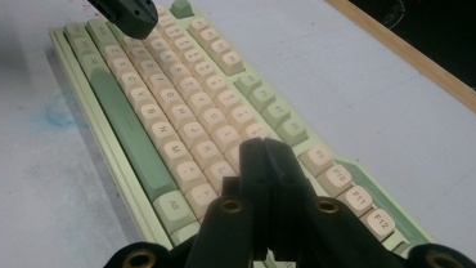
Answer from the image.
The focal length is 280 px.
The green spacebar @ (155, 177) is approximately 0.018 meters in width.
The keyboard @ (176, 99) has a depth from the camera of 0.210 meters.
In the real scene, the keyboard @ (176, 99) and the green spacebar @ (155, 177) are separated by 0.067 meters, point to point.
